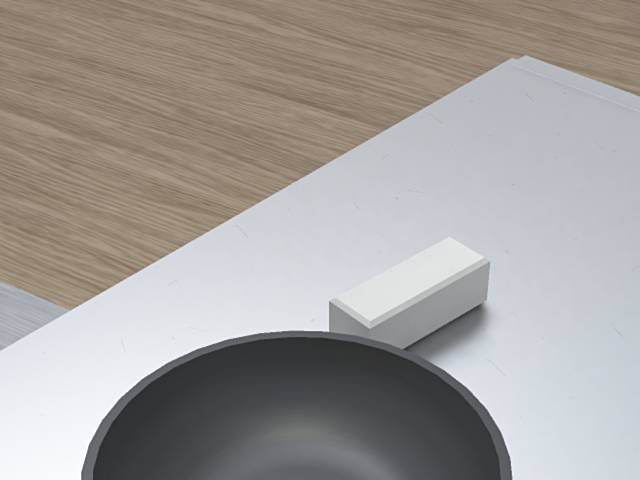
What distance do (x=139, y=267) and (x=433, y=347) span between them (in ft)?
6.303

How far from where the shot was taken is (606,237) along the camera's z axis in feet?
1.519

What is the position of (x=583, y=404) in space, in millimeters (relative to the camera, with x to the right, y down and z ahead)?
(80, 50, 389)

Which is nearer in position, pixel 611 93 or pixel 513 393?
pixel 513 393

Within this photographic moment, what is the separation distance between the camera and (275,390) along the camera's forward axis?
374 millimetres

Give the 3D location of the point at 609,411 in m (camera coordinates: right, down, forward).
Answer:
(0.087, 0.052, 0.387)

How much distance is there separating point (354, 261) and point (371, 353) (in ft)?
0.276

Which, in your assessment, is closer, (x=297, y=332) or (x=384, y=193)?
(x=297, y=332)

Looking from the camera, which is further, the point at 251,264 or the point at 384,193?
the point at 384,193

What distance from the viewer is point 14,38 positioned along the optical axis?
3.074 meters

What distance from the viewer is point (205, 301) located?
17.02 inches

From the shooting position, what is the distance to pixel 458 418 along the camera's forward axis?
353 millimetres

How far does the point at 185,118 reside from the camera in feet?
9.016

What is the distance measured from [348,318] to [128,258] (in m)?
1.956

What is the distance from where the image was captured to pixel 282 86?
2867mm

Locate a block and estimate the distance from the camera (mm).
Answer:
[413, 296], 403 mm

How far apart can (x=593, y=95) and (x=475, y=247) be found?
0.426 feet

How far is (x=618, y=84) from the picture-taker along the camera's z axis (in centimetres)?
286.9
